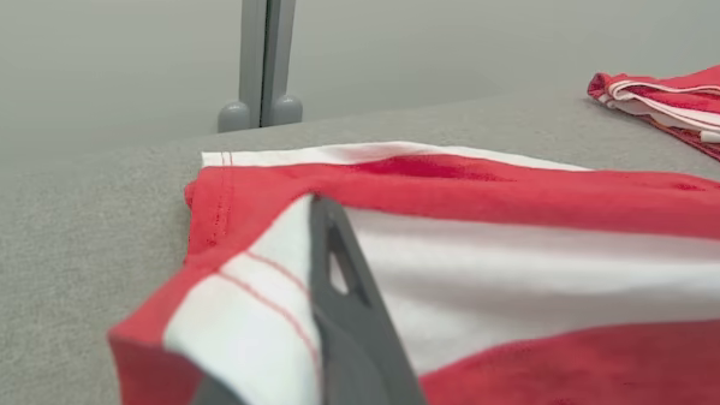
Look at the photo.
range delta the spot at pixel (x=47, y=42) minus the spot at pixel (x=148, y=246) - 27.9 centimeters.
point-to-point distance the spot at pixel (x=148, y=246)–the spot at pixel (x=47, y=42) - 39.4 centimeters.
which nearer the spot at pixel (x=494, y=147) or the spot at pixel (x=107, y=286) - The spot at pixel (x=107, y=286).
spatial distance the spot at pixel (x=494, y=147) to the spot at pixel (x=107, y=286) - 27.0 centimeters.
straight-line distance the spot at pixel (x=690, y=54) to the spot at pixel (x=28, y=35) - 105.7 centimeters.
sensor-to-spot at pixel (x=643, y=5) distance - 94.1 centimeters.
